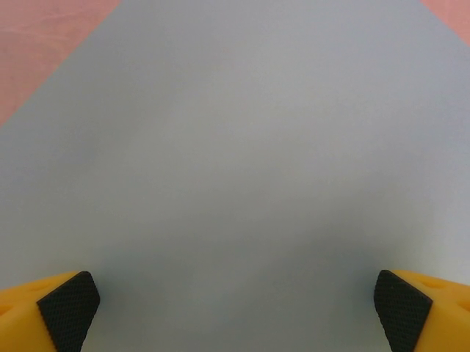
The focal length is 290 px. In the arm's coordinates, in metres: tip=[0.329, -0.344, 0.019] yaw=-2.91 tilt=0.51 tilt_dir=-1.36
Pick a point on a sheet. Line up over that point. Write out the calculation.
Sheet: pixel (235, 147)
Going straight down, the gripper lands at: (233, 285)
Gap right in the image ~ 0.001 m
Gap up in the image ~ 0.044 m
Image right, in the arm's axes = (cos(yaw), sin(yaw)) = (cos(-2.91), sin(-2.91)) = (-0.973, -0.230)
Image up, in the arm's axes = (-sin(yaw), cos(yaw)) = (0.230, -0.973)
Move = gap right * image right + gap up * image up = 0.001 * (-0.973, -0.230) + 0.044 * (0.230, -0.973) = (0.009, -0.043) m
Goal = tip + move = (0.329, -0.344) + (0.009, -0.043) = (0.338, -0.387) m
Length of the move = sqrt(0.009**2 + (-0.043)**2) = 0.044 m
Lined up before moving (within 0.02 m)? 0.044 >= 0.02, so no
